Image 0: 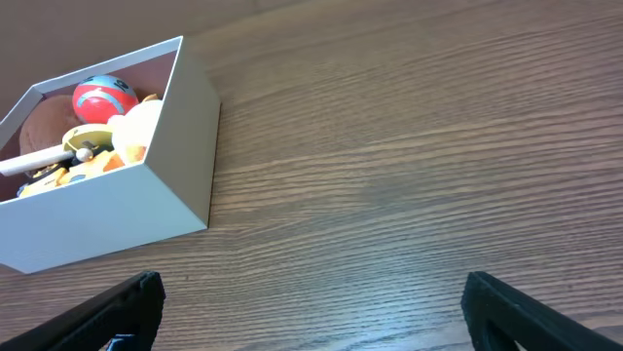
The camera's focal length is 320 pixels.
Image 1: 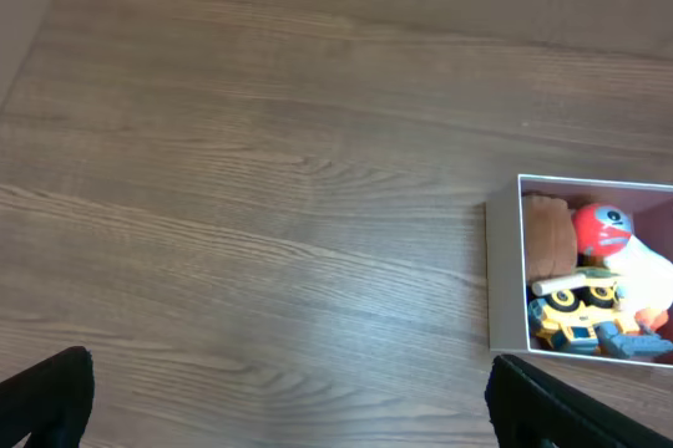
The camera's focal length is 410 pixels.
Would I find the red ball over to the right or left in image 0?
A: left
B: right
A
